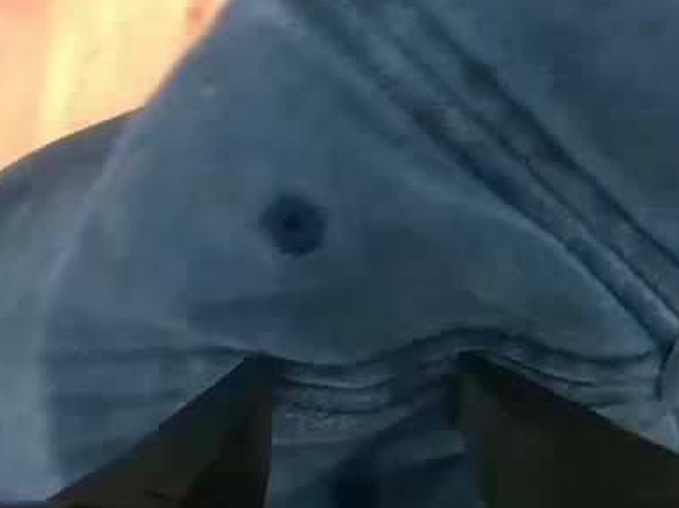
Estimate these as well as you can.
Looking at this photo, what's the depth of the blue hat (inches)?
3.8 inches

For the blue hat, what's the left/right correction for the gripper (inches)?
right 0.7 inches

Relative to the claw's center line in the wrist camera, how far up or down is the blue hat (inches)?
up 1.6 inches

